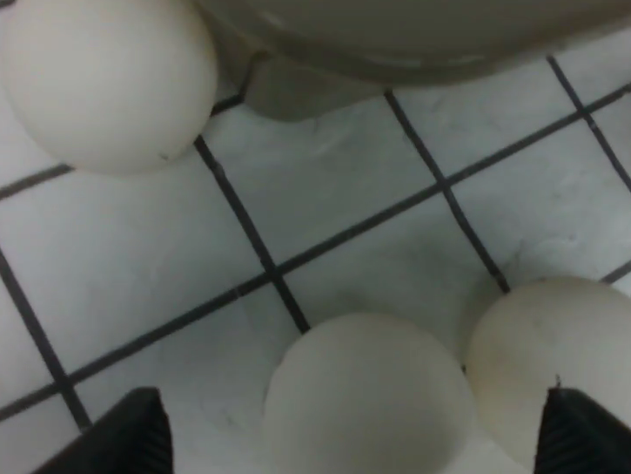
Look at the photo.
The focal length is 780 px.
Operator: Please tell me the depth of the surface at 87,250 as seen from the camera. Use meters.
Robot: 0.167
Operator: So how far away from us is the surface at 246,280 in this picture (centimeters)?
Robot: 17.2
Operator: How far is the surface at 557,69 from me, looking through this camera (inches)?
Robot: 8.3
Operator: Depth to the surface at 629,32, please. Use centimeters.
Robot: 21.9
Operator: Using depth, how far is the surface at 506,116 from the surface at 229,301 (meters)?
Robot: 0.087
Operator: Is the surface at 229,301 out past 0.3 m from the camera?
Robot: nope
